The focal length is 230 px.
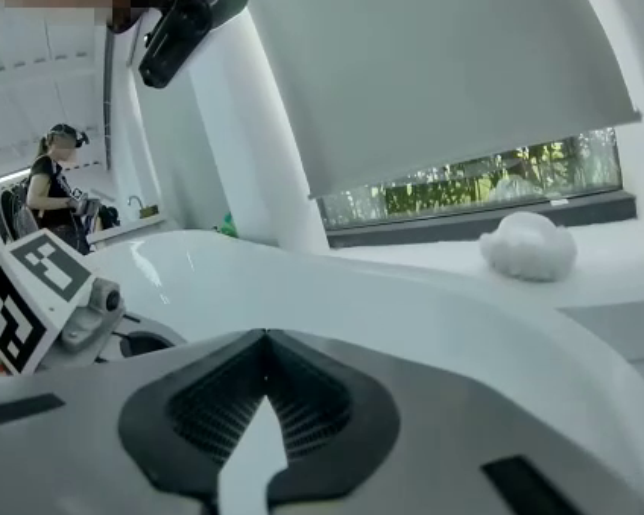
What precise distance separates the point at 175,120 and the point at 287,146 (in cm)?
100.7

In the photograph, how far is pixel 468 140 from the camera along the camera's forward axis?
15.10 inches

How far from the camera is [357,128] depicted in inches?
19.85

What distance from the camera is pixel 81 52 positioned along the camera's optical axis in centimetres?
84.7

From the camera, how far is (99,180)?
3.036 metres

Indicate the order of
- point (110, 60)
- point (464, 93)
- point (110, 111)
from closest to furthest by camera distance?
point (464, 93) → point (110, 60) → point (110, 111)

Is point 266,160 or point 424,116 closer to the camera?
point 424,116

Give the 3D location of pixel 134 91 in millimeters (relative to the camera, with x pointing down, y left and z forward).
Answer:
(-1479, 1677, 1284)

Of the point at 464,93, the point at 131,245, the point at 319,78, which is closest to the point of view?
the point at 464,93

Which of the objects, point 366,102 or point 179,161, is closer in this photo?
point 366,102

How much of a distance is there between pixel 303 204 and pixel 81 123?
3890 mm

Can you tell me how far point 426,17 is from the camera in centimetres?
30.3

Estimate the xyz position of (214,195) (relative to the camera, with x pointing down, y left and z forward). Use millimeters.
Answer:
(-305, 536, 1036)

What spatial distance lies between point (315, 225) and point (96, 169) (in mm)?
5193

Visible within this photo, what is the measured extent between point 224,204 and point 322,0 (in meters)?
0.912

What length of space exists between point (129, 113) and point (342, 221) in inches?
83.95

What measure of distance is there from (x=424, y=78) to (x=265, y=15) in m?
0.568

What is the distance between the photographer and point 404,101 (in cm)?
41.9

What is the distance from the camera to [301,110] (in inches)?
22.48

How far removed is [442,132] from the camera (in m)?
0.404

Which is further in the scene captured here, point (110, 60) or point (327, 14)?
point (110, 60)

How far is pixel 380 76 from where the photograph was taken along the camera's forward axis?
42.1cm

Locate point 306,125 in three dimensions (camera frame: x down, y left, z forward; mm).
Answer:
(-373, 34, 583)
